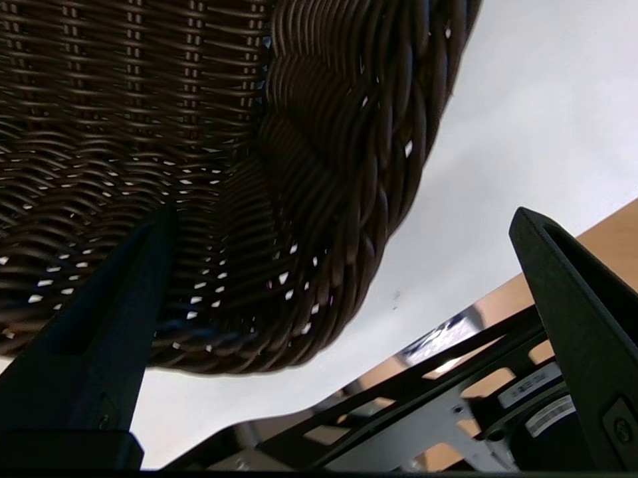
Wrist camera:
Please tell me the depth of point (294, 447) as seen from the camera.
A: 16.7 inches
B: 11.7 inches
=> B
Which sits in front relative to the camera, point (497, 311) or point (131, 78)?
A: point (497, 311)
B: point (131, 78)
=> B
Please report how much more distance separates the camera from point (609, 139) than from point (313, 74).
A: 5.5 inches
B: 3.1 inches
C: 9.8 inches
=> B
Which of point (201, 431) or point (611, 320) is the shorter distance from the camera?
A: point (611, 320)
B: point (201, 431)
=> A
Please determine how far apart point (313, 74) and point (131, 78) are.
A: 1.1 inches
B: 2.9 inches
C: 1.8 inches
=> B
